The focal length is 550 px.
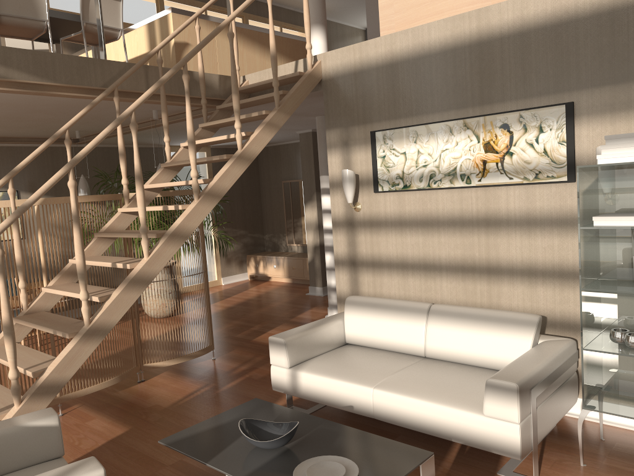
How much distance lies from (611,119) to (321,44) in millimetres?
3800

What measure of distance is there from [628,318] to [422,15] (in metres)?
2.60

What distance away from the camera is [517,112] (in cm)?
358

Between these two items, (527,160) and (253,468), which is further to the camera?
(527,160)

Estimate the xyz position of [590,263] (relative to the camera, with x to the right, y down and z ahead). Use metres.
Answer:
(1.48, 0.14, 2.97)

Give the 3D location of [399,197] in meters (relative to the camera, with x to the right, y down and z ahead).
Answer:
(0.64, -0.32, 4.28)

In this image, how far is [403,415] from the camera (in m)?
3.11

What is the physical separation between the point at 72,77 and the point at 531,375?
3760 millimetres

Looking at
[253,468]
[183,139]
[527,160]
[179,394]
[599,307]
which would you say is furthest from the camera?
[183,139]

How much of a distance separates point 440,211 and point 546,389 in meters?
1.55

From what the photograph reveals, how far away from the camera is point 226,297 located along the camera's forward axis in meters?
8.38

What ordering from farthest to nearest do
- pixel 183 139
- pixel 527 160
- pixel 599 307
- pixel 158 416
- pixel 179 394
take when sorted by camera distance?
pixel 183 139
pixel 179 394
pixel 158 416
pixel 527 160
pixel 599 307

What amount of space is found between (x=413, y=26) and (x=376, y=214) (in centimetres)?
149

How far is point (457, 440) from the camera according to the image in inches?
114

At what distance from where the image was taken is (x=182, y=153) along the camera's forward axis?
4.73 m

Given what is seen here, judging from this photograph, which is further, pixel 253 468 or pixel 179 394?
pixel 179 394

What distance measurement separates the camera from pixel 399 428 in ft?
11.6

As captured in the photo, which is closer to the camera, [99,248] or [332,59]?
[99,248]

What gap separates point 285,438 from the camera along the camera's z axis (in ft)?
8.78

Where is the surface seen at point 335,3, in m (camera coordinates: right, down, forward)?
(0.36, -4.55, 10.67)

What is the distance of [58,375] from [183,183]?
5.19 ft

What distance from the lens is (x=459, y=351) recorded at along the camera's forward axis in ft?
11.5

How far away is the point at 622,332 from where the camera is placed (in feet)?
9.51
